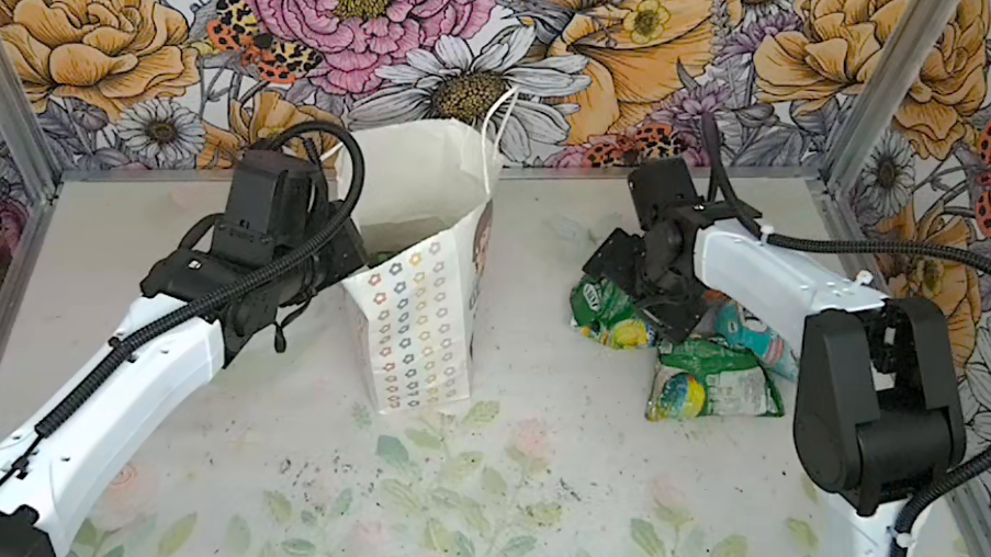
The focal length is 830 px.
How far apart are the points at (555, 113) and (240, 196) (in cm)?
68.0
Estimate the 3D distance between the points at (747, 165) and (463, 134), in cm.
59.1
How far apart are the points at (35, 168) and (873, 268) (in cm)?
122.4
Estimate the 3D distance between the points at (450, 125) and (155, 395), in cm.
50.3
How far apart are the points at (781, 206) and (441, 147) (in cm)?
59.6
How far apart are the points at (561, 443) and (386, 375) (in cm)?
22.6
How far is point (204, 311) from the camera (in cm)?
56.5
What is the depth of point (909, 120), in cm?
111.4
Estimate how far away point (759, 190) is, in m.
1.255
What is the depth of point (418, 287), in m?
0.832
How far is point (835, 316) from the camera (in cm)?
57.9
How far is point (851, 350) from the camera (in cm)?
56.2
